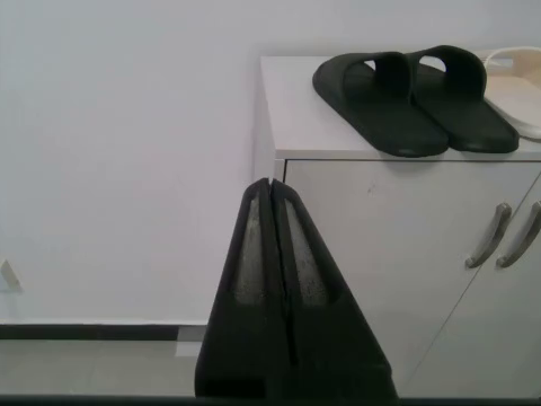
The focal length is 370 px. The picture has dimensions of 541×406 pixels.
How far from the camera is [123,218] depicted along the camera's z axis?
65.7 cm

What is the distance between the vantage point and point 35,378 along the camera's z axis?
2.592ft

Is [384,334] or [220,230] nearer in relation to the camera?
[384,334]

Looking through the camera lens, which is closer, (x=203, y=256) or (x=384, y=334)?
(x=384, y=334)

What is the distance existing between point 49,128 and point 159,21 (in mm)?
238

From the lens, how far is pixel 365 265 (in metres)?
0.402

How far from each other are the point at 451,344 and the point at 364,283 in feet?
0.682

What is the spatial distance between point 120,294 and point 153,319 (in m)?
0.113

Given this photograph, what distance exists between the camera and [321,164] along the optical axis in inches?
12.39

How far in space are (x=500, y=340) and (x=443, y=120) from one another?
0.371 metres

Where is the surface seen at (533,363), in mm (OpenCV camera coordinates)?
(402, 247, 590)

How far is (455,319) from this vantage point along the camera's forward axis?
48.8 centimetres

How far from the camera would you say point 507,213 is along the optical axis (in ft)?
1.199

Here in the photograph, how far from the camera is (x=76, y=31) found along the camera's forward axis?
18.56 inches

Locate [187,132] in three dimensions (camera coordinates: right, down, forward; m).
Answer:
(-0.131, -0.111, 0.569)

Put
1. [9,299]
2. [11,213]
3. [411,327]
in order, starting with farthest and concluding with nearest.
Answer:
[9,299] > [11,213] > [411,327]

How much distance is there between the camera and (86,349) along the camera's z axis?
0.848 m

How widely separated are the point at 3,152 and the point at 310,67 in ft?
1.619

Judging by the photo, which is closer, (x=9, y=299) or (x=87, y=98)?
(x=87, y=98)

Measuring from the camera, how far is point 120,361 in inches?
33.05

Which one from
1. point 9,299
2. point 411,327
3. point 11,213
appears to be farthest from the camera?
point 9,299

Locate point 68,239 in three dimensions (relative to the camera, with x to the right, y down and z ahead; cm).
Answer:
(-39.0, 7.0, 67.4)

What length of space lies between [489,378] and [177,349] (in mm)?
643
